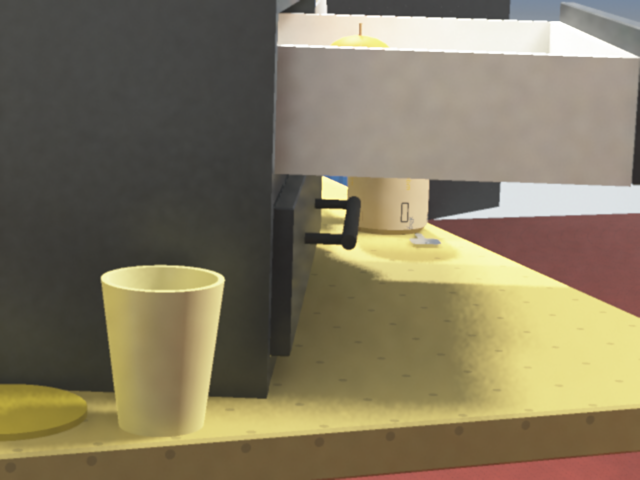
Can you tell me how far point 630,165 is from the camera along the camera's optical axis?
89.0cm

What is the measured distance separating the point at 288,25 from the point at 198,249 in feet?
1.49

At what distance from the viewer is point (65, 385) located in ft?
2.95

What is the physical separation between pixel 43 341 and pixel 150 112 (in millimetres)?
148

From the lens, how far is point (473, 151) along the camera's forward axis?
89.3 centimetres

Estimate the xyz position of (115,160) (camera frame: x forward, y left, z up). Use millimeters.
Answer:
(874, 116, 45)

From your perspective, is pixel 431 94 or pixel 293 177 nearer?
pixel 431 94

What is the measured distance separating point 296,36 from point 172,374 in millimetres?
544

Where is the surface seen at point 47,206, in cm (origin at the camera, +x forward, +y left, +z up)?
(88.1, 15.5, 1.9)

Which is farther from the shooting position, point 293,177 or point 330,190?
point 330,190

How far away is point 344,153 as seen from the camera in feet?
2.94

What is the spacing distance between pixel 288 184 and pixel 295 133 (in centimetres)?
9.8

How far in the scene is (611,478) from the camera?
3.18 m

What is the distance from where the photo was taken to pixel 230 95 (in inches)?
34.03

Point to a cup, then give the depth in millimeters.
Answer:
[162, 345], 806 millimeters

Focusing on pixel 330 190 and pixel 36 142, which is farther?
pixel 330 190

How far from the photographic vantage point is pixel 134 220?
880 mm

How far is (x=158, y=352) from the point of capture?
0.81 metres
